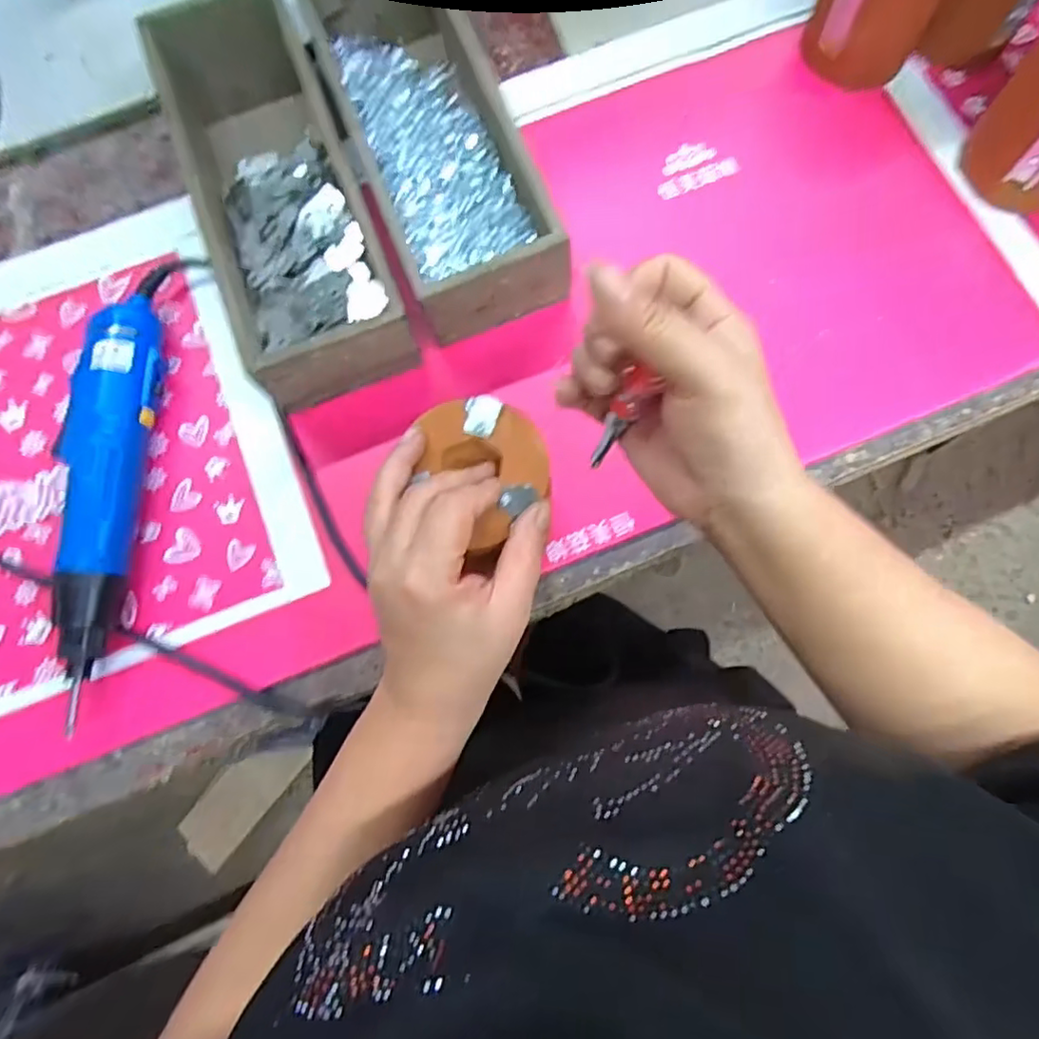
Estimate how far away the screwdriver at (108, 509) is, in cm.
39.1
